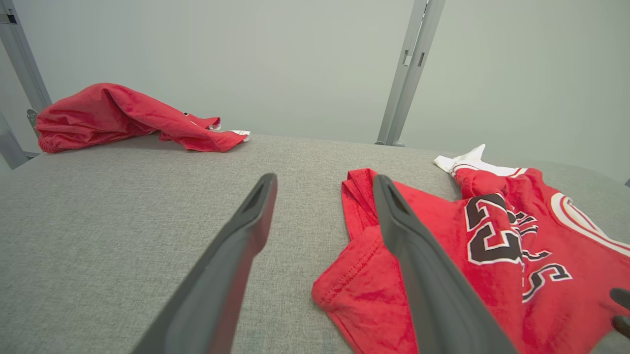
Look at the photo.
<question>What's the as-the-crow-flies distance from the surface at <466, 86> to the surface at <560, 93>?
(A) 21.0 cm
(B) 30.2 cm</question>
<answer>B</answer>
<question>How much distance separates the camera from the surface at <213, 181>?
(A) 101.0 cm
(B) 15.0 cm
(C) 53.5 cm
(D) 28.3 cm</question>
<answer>D</answer>
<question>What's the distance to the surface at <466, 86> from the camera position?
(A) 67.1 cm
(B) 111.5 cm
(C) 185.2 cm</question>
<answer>A</answer>
